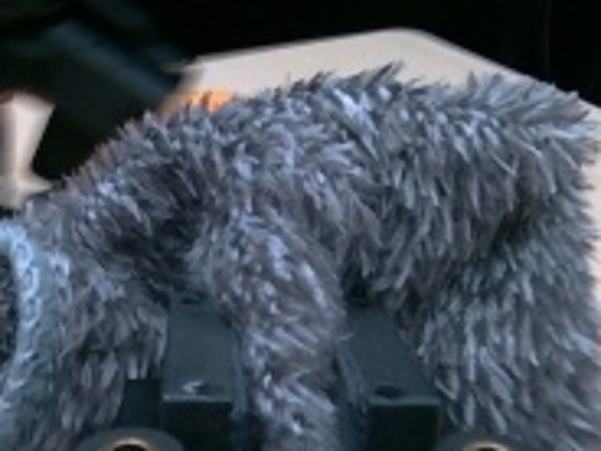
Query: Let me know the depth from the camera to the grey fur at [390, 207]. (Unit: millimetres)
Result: Somewhere near 94 mm.
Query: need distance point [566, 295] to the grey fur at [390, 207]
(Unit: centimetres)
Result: That's roughly 2.7 cm.
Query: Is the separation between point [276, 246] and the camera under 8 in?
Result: Yes.
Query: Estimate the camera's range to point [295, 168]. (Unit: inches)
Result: Maybe 3.6 in.
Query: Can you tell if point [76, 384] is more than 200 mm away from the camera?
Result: No.
